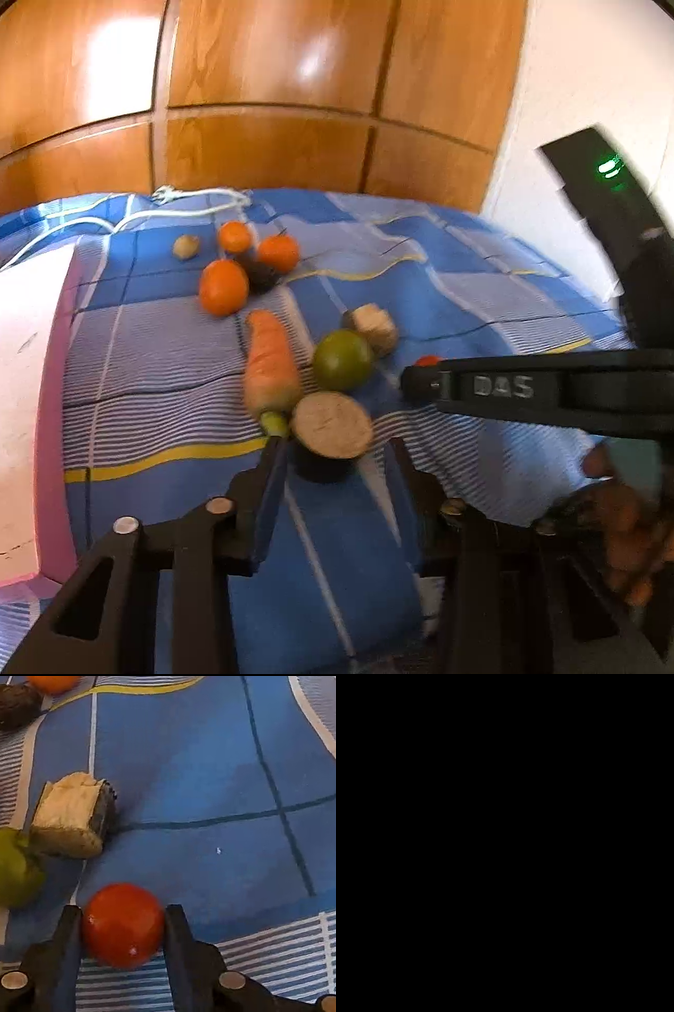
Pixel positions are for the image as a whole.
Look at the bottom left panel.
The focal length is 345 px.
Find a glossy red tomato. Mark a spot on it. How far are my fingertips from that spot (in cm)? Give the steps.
Where the fingertips would meet: at (124, 917), depth: about 12.9 cm
Glossy red tomato: at (124, 925), depth: about 10.7 cm
Ahead = object depth - fingertip depth = 10.7 - 12.9 = -2.2 cm
Right of the fingertips: about 0.0 cm
Down from the fingertips: about -0.4 cm
Straight-line distance = sqrt(ahead^2 + right^2 + down^2) = sqrt((-2.2)^2 + 0.0^2 + (-0.4)^2) = 2.2 cm
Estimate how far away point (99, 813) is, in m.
0.132
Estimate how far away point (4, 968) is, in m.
0.125
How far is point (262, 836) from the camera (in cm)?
13.3
